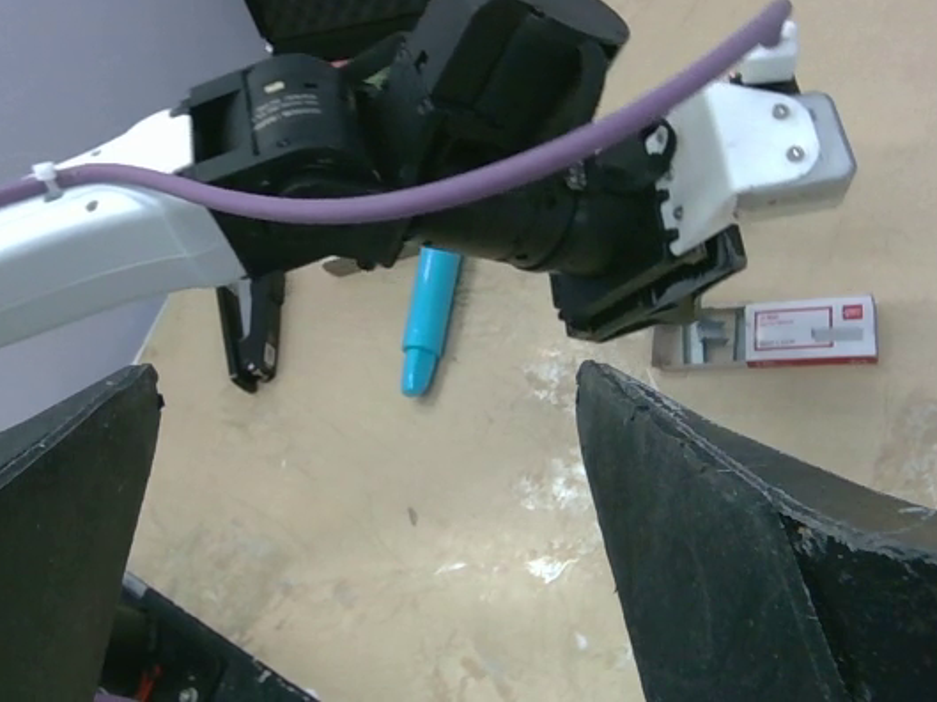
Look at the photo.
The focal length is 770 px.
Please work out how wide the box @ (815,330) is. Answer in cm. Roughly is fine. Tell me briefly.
Roughly 4 centimetres.
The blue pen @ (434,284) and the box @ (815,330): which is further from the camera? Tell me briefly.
The blue pen is more distant.
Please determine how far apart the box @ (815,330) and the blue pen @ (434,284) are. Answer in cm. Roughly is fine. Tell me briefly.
Best guess: 27 centimetres.
